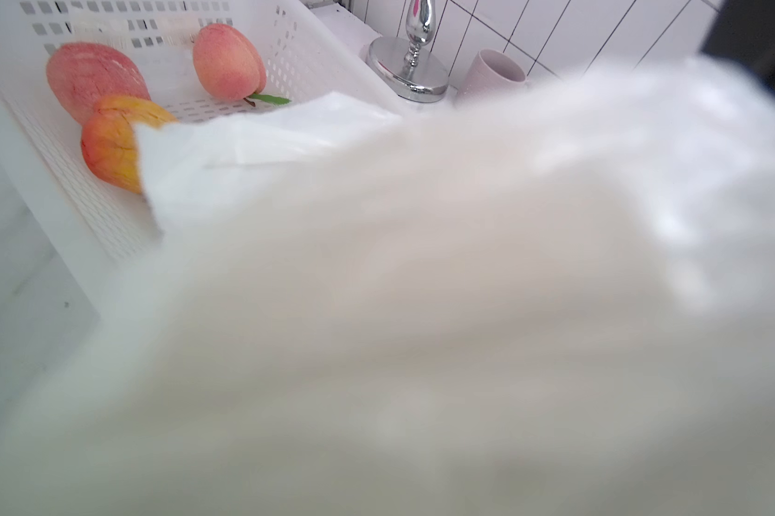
gripper has to go left to reach the white basket at (298, 49)? Write 1 for yes and 0 for no.
1
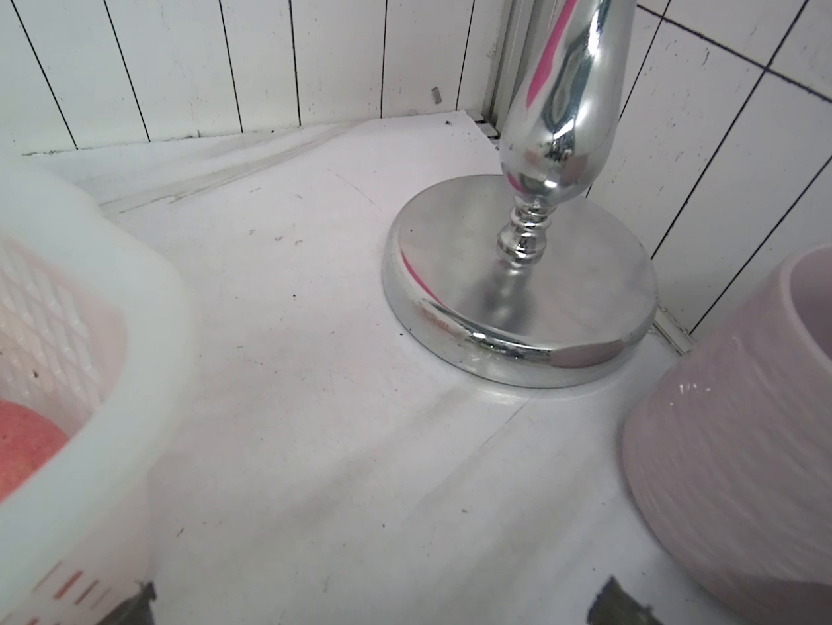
gripper has to go left to reach the mug? Write 1 for yes and 0 for no.
0
